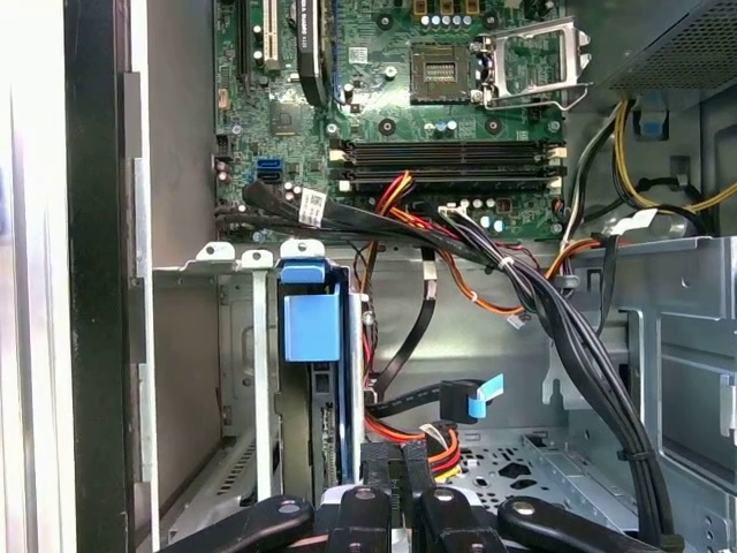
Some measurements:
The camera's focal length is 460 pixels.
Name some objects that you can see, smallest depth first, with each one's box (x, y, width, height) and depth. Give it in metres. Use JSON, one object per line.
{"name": "black cable bundle", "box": [447, 212, 227, 335], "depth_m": 0.218}
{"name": "black cable bundle", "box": [243, 181, 244, 84], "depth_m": 0.247}
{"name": "yellow cable", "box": [360, 171, 52, 123], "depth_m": 0.257}
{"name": "black memory slot", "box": [336, 169, 223, 27], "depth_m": 0.294}
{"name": "orange wire", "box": [441, 238, 158, 78], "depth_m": 0.300}
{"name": "yellow cable", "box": [615, 103, 122, 109], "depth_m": 0.304}
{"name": "black memory slot", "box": [235, 0, 16, 89], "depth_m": 0.309}
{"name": "black memory slot", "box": [343, 142, 213, 27], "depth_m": 0.311}
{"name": "blue SATA port", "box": [256, 158, 27, 15], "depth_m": 0.312}
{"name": "metal CPU socket bracket", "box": [471, 17, 121, 95], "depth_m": 0.315}
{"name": "green motherboard", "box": [214, 0, 350, 240], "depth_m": 0.319}

